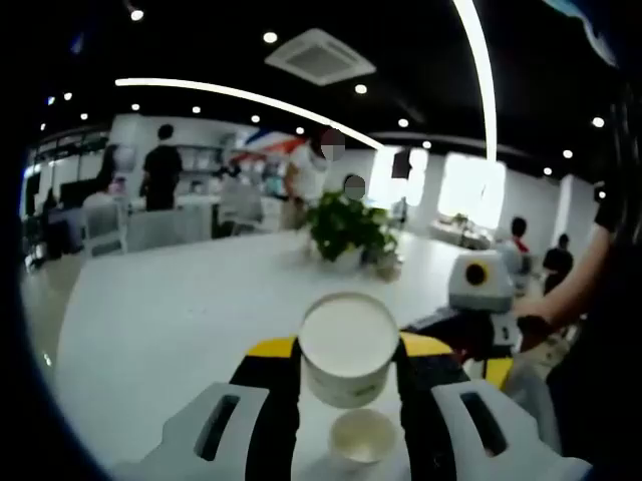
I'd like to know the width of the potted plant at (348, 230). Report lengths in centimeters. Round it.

24 cm

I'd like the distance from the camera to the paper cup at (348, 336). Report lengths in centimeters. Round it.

10 cm

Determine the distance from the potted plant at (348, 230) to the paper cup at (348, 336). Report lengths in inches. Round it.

27 in

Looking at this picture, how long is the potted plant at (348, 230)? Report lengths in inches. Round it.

14 in

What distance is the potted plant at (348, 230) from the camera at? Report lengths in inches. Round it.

30 in

